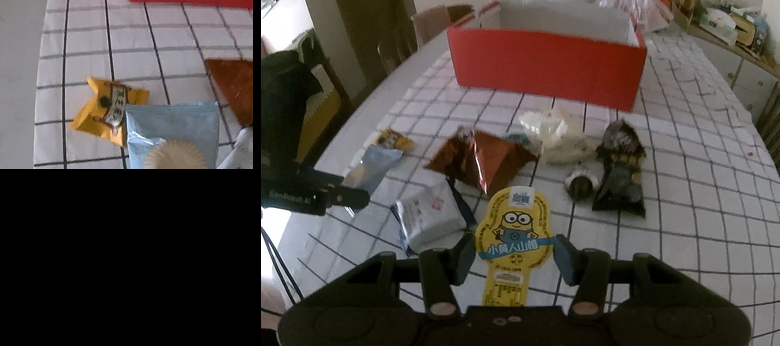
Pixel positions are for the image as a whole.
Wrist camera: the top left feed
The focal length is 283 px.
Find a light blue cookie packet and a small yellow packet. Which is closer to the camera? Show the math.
Light blue cookie packet: pixel (172, 160), depth ≈ 14.6 cm
Small yellow packet: pixel (110, 111), depth ≈ 21.6 cm
Comparison: 14.6 < 21.6
Closer: light blue cookie packet
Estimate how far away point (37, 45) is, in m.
0.270
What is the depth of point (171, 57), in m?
0.285
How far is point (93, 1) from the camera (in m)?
0.318
